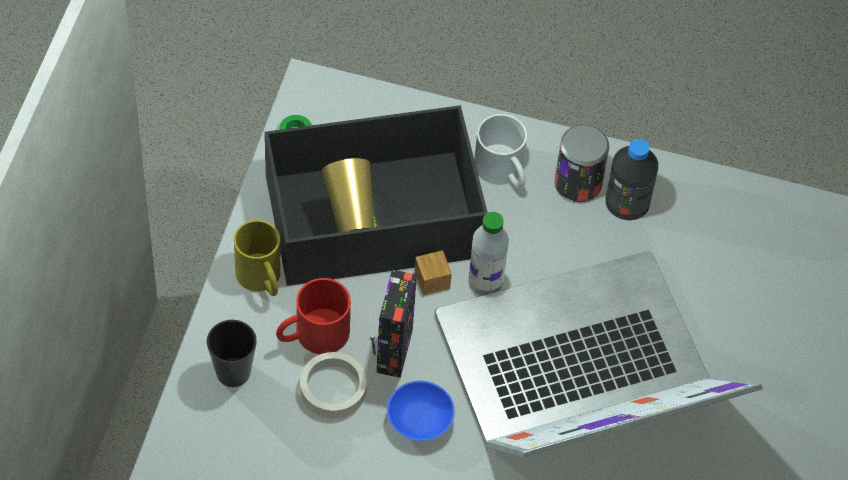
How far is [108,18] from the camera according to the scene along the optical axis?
360.5cm

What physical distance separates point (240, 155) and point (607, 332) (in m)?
1.445

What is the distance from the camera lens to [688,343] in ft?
11.149

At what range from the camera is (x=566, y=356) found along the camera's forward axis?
3376mm

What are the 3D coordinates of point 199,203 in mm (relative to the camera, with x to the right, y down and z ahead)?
(-448, -73, 4593)

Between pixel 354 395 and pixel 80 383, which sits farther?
pixel 80 383

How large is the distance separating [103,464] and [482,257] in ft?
3.964

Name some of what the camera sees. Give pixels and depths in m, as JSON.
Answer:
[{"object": "can", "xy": [581, 163], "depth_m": 3.448}, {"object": "mug", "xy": [257, 256], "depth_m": 3.457}]

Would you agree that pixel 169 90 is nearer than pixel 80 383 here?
No

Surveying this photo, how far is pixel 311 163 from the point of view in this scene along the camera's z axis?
11.564 feet

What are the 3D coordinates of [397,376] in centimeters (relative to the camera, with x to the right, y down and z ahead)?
(-3.9, 19.9, 335.7)

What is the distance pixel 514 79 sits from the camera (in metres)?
4.792

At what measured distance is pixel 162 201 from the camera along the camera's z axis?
15.066 feet

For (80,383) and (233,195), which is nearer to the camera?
(80,383)

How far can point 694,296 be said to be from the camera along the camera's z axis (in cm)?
345.7

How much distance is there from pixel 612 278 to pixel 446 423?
357 mm

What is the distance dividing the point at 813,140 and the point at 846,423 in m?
1.480

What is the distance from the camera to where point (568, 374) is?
11.025ft
